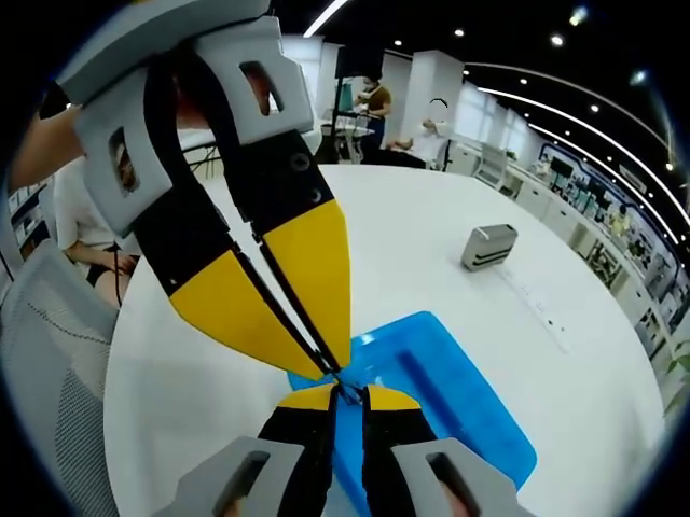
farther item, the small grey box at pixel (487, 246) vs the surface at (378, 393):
the small grey box at pixel (487, 246)
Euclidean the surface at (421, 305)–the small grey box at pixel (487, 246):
14.7 cm
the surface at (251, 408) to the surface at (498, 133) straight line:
652.9 cm
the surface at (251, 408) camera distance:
15.1 cm
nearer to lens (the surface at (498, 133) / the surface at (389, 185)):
the surface at (389, 185)
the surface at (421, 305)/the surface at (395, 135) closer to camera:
the surface at (421, 305)
